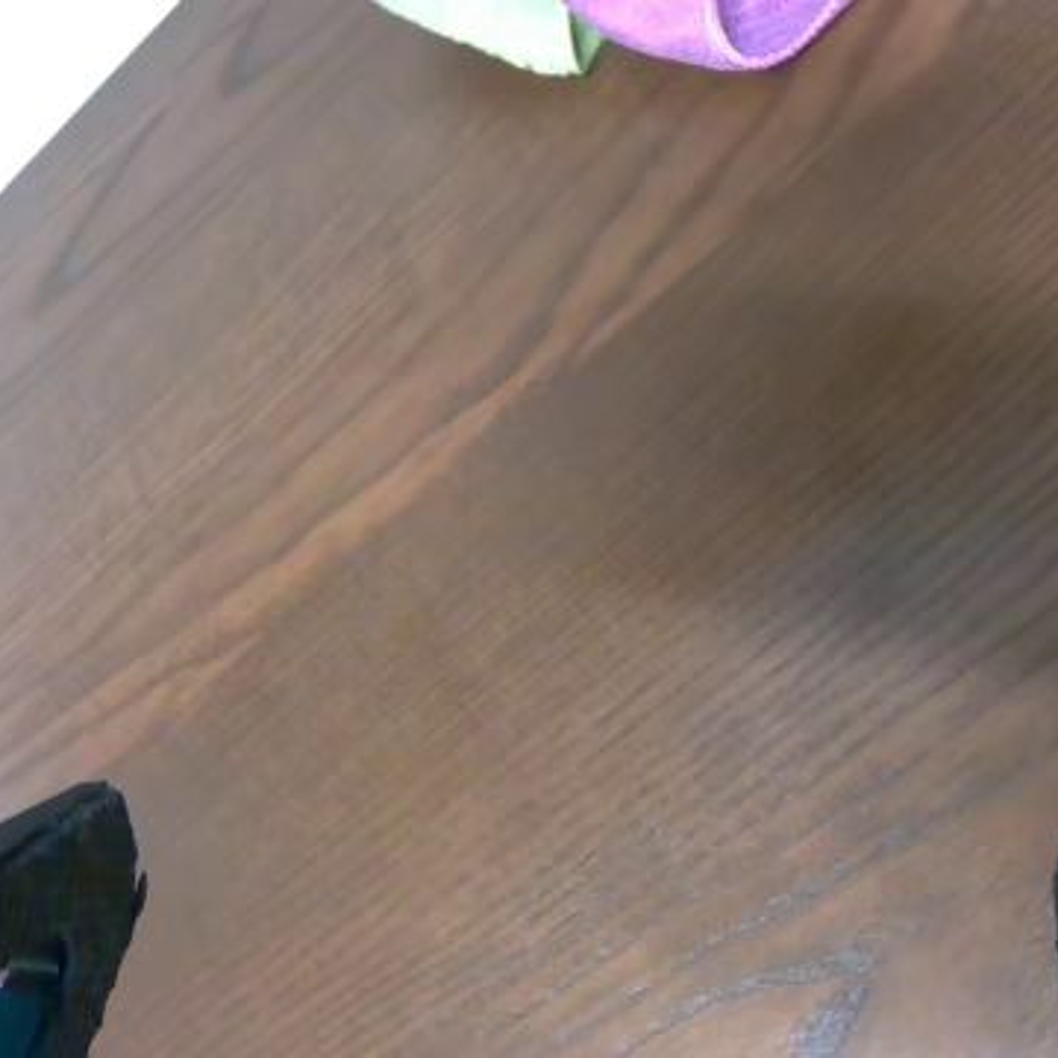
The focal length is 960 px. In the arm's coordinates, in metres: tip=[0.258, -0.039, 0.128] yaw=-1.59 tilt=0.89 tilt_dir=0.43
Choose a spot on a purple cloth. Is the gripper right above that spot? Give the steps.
Purple cloth: pixel (727, 45)
Where the gripper would land: (889, 873)
Gap right in the image ≈ -0.021 m
Gap up in the image ≈ 0.229 m
Image right, in the arm's axes = (cos(yaw), sin(yaw)) = (cos(-1.59), sin(-1.59)) = (-0.019, -1.000)
Image up, in the arm's axes = (-sin(yaw), cos(yaw)) = (1.000, -0.019)
Move = gap right × image right + gap up × image up = -0.021 × (-0.019, -1.000) + 0.229 × (1.000, -0.019) = (0.229, 0.017) m
New position = tip + move = (0.258, -0.039) + (0.229, 0.017) = (0.487, -0.022) m
Length of the move = √(0.229² + 0.017²) = 0.230 m
Lined up (within 0.02 m)? 0.230 ≥ 0.02, so no
